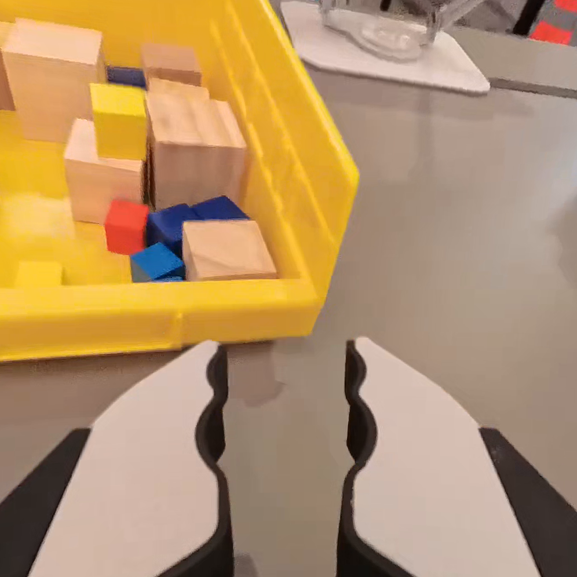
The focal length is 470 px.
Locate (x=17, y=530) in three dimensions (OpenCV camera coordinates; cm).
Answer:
(-4.2, 3.8, 6.6)

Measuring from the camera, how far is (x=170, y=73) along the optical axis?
1.188ft

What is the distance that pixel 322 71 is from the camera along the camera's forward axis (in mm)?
522

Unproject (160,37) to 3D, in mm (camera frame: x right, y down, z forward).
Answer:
(-95, -179, 392)

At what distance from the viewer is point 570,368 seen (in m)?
0.284

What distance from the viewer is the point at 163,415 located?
9.3cm

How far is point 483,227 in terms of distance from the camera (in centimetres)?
37.8

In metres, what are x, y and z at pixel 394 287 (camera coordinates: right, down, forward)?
(0.068, 0.003, 0.307)

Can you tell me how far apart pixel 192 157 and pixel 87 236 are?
0.247ft

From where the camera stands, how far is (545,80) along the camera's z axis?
2.101ft

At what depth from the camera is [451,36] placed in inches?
26.46

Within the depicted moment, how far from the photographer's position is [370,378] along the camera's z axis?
0.348 ft

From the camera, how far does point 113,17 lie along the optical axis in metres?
0.378
